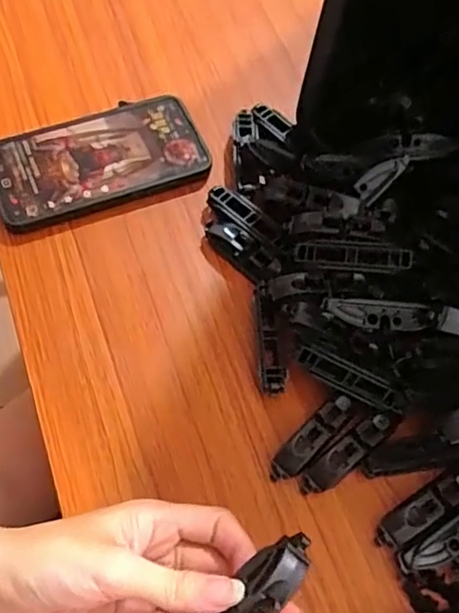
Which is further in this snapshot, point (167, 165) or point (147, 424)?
point (167, 165)

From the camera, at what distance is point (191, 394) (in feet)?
1.240

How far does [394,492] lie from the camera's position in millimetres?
359

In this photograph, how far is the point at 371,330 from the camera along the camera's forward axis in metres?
0.378

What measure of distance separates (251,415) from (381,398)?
81 mm

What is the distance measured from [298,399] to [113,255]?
0.165 meters

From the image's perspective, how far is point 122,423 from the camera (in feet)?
1.192

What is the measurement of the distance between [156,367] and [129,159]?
0.547 ft

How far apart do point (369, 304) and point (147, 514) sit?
194 mm

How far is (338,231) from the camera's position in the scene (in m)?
0.397

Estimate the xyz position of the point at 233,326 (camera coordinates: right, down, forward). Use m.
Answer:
(0.003, 0.014, 0.409)

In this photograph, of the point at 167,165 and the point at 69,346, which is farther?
the point at 167,165

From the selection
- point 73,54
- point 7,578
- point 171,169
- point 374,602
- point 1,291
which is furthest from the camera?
point 1,291

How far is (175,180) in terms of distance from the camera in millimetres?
451

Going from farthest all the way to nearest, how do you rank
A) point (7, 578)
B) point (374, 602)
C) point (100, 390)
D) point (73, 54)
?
1. point (73, 54)
2. point (100, 390)
3. point (374, 602)
4. point (7, 578)

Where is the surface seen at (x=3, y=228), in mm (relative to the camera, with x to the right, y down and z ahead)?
(-162, -56, 424)

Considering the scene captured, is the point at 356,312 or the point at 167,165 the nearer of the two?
the point at 356,312

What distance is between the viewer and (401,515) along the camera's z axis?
342mm

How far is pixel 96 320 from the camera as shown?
40.0cm

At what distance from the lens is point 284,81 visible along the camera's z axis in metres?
0.553

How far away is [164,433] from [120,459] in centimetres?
3.1

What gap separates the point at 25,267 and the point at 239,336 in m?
0.159

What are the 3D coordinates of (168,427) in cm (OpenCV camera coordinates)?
(-3.8, 7.6, 36.3)
